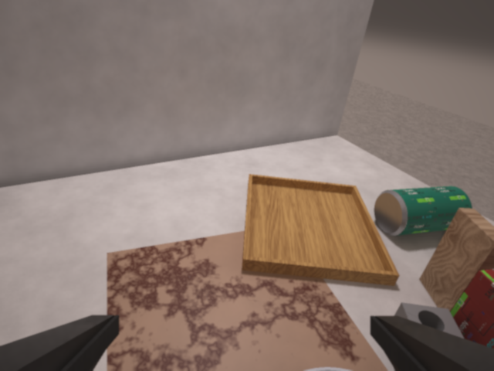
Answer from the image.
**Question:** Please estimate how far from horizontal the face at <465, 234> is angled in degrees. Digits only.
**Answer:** 90

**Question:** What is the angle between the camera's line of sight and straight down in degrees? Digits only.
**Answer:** 58

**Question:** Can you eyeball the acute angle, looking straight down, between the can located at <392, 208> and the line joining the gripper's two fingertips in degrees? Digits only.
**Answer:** 15

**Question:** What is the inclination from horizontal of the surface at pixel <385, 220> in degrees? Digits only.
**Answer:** 90

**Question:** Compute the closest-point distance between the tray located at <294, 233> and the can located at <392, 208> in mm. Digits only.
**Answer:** 9

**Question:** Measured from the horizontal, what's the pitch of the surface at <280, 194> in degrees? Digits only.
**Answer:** 0

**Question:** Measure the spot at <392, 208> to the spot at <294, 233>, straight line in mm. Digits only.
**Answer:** 142

